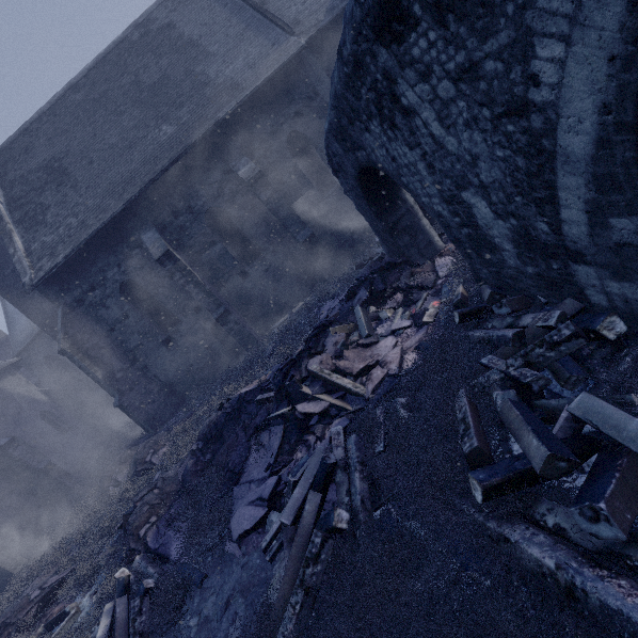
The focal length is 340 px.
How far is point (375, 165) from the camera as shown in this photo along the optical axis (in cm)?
577

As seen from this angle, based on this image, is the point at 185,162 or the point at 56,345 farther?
the point at 56,345

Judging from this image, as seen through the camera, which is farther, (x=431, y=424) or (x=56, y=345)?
(x=56, y=345)

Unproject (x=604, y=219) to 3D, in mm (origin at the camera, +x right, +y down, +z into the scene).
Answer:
(2247, -783, 2711)

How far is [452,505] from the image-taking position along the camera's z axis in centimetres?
337

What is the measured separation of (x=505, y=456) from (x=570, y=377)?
1.05 m

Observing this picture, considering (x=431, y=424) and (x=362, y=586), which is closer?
(x=362, y=586)

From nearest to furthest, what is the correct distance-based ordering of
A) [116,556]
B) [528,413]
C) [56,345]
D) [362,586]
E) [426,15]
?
1. [426,15]
2. [362,586]
3. [528,413]
4. [116,556]
5. [56,345]

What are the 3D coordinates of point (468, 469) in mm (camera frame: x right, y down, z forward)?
(1497, 1512, 3393)

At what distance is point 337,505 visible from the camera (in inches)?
166

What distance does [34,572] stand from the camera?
1030 cm

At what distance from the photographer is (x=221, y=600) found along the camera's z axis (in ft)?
15.3

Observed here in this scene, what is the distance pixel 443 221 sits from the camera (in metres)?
5.03

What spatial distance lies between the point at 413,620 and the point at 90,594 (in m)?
8.21

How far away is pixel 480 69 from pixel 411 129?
56.1 inches

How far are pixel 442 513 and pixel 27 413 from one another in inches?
926

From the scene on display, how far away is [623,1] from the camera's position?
170cm

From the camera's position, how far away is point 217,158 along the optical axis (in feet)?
42.4

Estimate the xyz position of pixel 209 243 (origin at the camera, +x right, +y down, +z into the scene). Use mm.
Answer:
(-4312, -2950, 13481)

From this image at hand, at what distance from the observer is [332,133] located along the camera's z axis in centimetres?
649

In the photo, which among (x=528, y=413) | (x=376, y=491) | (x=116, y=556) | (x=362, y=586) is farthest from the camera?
(x=116, y=556)

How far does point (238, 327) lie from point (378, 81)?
10139 mm

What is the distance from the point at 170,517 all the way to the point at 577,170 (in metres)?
8.01
